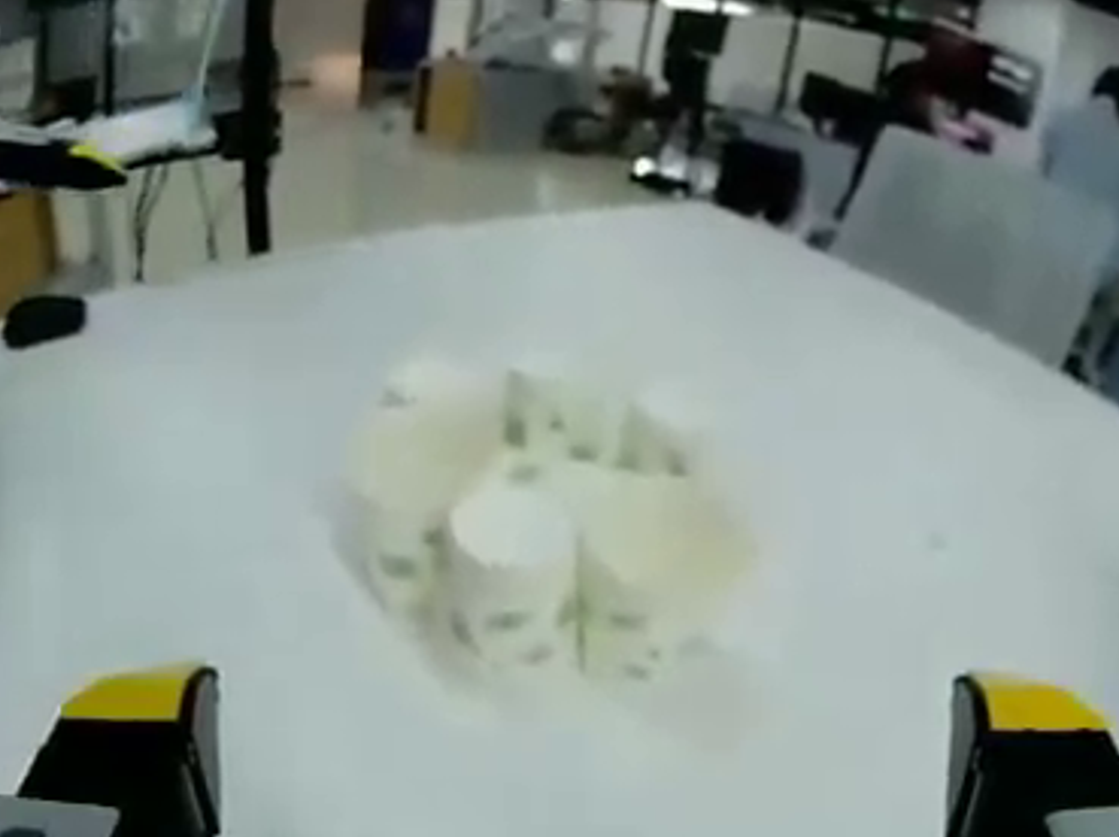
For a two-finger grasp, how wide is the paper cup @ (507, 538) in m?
0.053
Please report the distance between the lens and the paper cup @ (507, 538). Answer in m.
0.251
